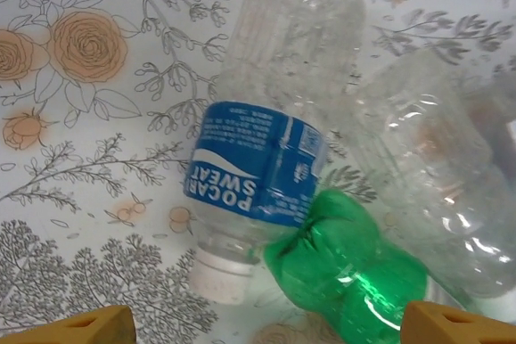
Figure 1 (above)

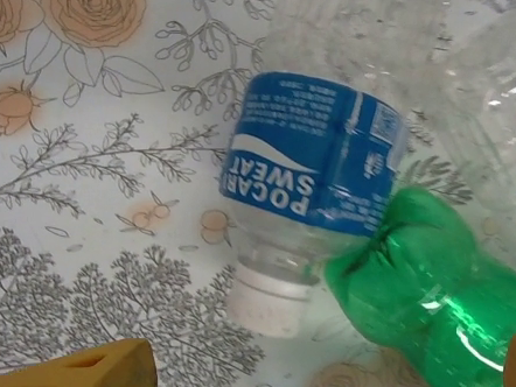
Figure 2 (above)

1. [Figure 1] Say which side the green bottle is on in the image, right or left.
right
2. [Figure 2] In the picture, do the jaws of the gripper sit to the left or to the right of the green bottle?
left
